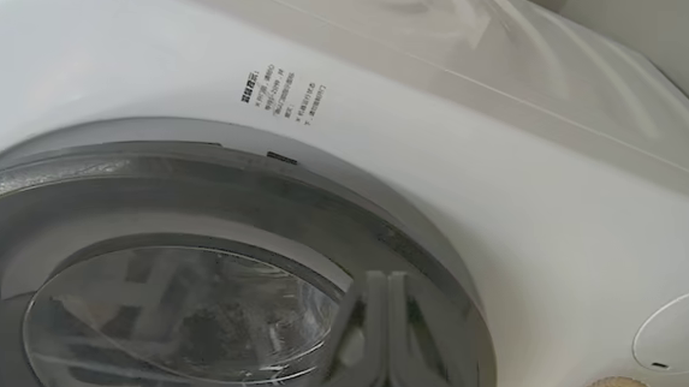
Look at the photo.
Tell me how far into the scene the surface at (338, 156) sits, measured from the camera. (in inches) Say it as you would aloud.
Fifteen inches

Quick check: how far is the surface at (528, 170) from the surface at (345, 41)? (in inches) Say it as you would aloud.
Six inches

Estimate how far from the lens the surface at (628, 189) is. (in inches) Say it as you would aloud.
Sixteen inches

